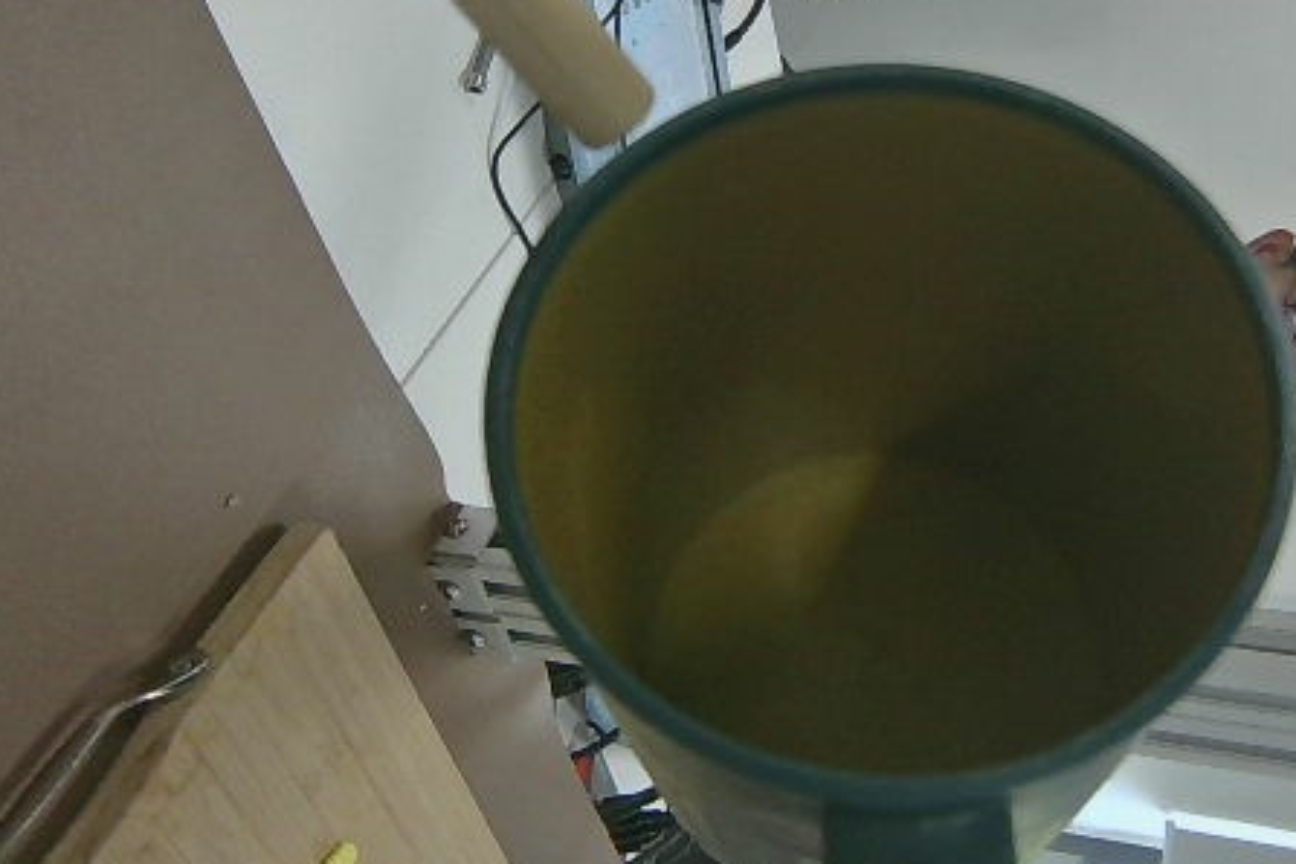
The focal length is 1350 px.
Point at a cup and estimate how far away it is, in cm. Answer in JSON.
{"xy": [891, 407], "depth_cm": 17.5}
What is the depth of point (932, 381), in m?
0.17
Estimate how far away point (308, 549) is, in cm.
46.6
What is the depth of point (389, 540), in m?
0.53
